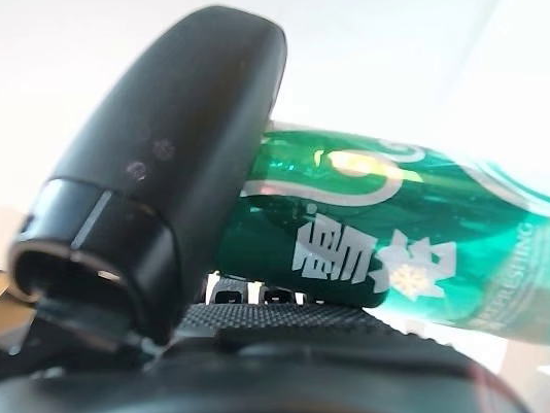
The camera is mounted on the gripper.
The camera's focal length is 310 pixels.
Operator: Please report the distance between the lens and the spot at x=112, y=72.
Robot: 30.0 centimetres
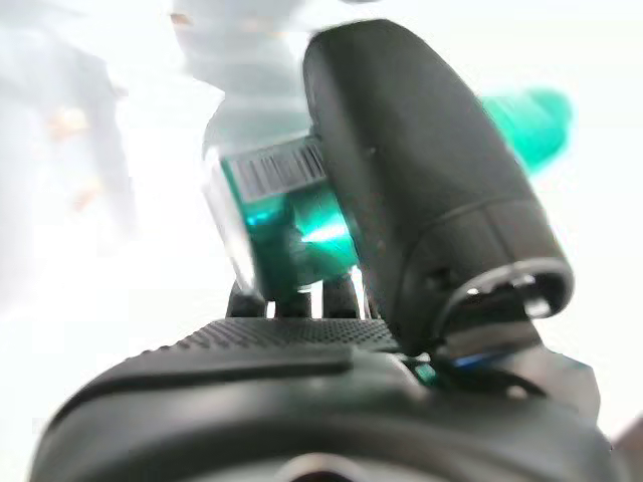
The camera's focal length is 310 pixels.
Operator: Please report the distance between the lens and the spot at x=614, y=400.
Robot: 20.3 centimetres
